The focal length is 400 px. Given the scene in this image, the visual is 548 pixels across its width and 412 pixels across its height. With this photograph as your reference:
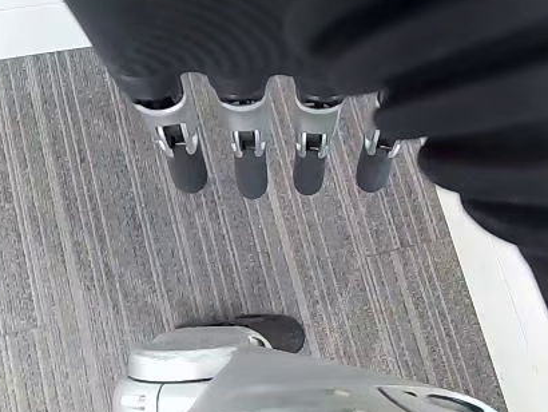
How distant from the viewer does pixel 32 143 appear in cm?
65.8

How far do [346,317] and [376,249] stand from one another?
0.410 ft

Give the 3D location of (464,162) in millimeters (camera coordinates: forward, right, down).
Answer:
(70, 34, -8)

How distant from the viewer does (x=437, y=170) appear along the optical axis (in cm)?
7.6

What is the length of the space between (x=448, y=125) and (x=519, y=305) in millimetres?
572

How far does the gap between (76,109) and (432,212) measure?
608 mm

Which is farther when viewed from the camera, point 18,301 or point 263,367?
point 18,301

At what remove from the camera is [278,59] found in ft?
0.302

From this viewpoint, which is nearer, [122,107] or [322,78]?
[322,78]

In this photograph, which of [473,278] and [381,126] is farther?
[473,278]

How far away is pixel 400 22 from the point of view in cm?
6.1

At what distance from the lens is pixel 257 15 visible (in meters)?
0.081

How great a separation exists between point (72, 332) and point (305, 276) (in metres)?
0.345

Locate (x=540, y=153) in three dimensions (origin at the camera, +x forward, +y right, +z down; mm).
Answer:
(59, 41, -8)

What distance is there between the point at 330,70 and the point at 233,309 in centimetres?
58.4

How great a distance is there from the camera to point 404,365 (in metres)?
0.629

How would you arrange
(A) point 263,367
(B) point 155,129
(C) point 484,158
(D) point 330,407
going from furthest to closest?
1. (B) point 155,129
2. (A) point 263,367
3. (D) point 330,407
4. (C) point 484,158

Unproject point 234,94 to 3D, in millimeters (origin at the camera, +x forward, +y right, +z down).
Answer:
(116, -10, -31)

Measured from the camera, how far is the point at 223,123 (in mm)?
694

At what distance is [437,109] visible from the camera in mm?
68

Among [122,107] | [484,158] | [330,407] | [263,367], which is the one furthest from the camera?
[122,107]

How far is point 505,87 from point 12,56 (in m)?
0.797

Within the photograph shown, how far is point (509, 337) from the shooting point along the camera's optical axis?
0.566 meters
